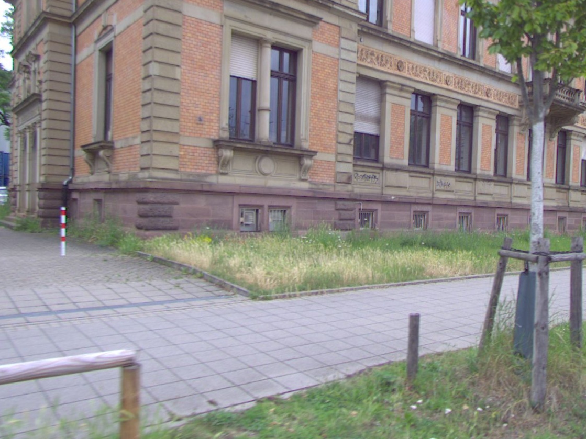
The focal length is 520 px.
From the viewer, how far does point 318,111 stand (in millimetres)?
14414

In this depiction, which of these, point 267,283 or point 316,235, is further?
point 316,235

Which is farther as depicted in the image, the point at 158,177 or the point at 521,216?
the point at 521,216

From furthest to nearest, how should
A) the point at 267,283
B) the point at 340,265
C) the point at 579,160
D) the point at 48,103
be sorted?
the point at 579,160 > the point at 48,103 > the point at 340,265 > the point at 267,283

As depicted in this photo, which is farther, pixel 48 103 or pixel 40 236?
pixel 48 103

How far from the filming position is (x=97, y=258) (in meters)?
10.5

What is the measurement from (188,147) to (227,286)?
17.5ft

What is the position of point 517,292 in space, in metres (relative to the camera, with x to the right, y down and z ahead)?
(3.71, 1.16, 8.31)

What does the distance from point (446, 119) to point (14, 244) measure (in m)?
14.2

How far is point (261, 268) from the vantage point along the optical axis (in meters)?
8.28

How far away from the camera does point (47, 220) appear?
16.8 meters

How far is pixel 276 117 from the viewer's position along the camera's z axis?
14.2 meters

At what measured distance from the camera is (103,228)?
1325cm

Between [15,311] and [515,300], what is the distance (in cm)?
665

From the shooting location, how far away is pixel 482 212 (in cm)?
2023

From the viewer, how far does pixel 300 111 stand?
14.1 meters

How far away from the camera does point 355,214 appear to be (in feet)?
50.0

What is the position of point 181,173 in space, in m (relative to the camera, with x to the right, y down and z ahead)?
(-2.53, -1.01, 12.18)

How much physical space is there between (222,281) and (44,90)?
1233 cm

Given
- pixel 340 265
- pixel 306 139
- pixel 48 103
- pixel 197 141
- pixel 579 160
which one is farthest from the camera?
pixel 579 160

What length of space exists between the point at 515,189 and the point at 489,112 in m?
3.48

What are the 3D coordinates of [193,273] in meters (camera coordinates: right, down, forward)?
(-1.63, 0.87, 8.78)

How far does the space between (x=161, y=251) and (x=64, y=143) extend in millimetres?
8812
